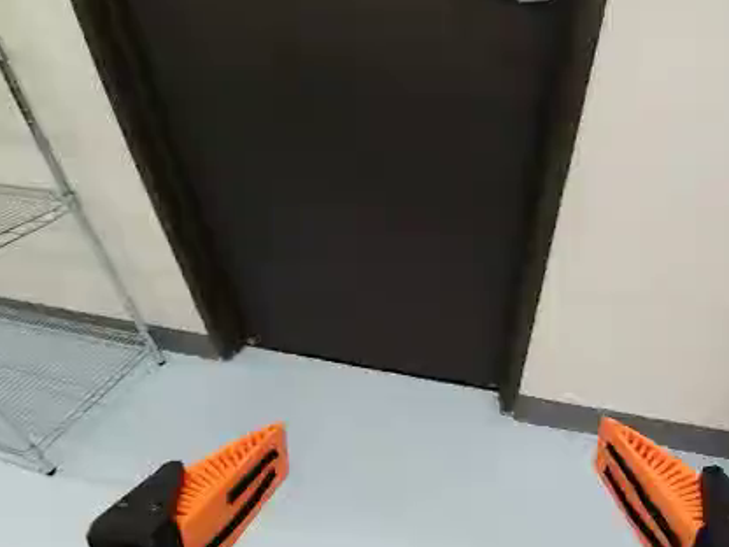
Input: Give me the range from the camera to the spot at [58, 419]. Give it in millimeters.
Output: 1232 mm
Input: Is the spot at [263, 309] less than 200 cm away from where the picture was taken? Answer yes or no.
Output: yes
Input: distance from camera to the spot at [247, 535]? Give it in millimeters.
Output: 892 mm
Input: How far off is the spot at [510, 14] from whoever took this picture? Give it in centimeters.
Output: 73.9 cm
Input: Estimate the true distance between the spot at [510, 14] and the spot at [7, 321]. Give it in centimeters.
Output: 184.3 cm
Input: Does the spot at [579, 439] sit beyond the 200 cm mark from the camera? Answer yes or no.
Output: no
